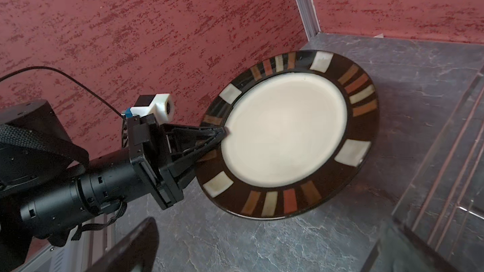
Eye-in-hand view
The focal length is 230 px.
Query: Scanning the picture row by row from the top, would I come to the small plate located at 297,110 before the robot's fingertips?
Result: Yes.
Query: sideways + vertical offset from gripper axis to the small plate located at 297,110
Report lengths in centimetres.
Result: Move the gripper 4.2 cm right and 4.7 cm down.
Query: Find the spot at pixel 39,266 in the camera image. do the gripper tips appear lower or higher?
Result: The gripper tips are higher in the camera image.
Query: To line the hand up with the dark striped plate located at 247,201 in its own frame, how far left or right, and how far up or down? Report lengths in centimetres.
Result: You'd move 1.5 cm left and 9.1 cm down.
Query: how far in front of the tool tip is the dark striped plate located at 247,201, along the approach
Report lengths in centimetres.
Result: Approx. 9.4 cm.
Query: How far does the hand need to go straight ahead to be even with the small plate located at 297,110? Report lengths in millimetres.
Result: It's 184 mm.
